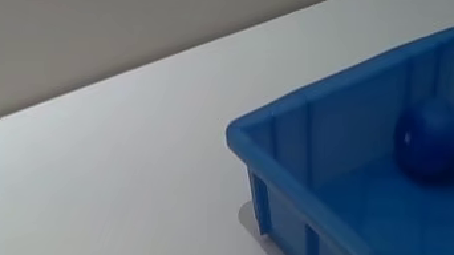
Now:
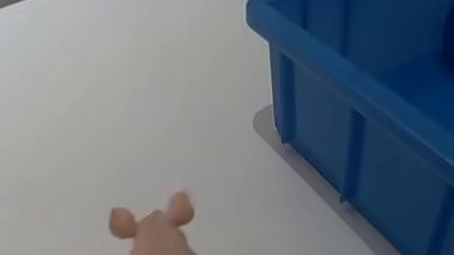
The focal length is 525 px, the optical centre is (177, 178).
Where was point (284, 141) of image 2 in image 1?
[263, 232]
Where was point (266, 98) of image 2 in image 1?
[247, 197]
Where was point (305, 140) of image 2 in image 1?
[278, 233]
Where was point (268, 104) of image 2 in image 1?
[250, 200]
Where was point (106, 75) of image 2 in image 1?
[116, 170]
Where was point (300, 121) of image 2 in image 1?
[273, 218]
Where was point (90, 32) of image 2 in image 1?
[102, 131]
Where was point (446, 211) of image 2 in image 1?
out of view
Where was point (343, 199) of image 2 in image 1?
out of view
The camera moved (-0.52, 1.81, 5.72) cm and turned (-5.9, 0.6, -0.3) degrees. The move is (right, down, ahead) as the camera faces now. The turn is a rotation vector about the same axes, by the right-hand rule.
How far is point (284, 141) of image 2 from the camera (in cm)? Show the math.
Match in image 1: (263, 232)
Lens distortion: small
Corrected for the turn = (263, 232) rotated by (5.9, -0.6, 0.3) degrees = (257, 178)
Shift in y = 178 - 141 = 37 px
Pixels from centre = 178 - 178 = 0 px
Depth = (focal length * move down - pixels from centre * move ahead) / shift = (525 * 1.81 - 0 * 5.72) / 37 = (950.25 - 0) / 37 = 950.25 / 37 = 25.7 cm
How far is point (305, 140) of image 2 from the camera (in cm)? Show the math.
Match in image 1: (278, 233)
Lens distortion: small
Corrected for the turn = (278, 233) rotated by (5.9, -0.6, 0.3) degrees = (272, 179)
Shift in y = 179 - 140 = 39 px
Pixels from centre = 179 - 178 = 1 px
Depth = (focal length * move down - pixels from centre * move ahead) / shift = (525 * 1.81 - 1 * 5.72) / 39 = (950.25 - 5.72) / 39 = 944.53 / 39 = 24.2 cm
